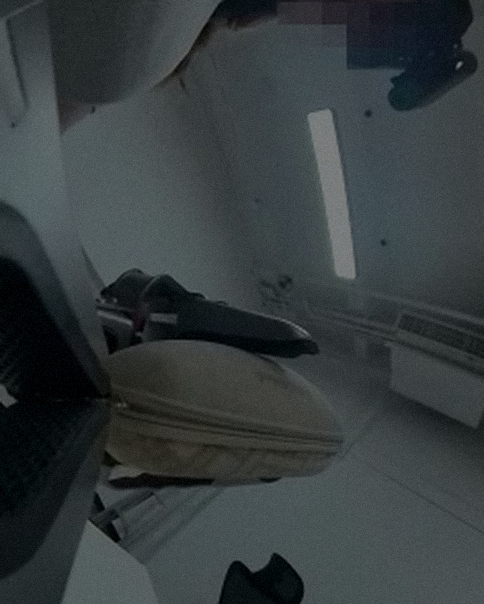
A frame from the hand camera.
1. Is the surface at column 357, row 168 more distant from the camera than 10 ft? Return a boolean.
False
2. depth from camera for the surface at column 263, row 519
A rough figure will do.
6 ft.
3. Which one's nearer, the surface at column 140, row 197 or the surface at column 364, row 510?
The surface at column 364, row 510.
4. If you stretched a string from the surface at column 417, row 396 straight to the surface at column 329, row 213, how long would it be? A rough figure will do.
5 ft.
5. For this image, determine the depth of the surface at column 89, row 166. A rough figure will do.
8 ft.
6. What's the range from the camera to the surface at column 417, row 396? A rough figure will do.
7 ft.
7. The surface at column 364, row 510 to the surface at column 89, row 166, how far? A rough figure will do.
11 ft.
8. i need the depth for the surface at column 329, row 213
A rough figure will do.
7 ft.
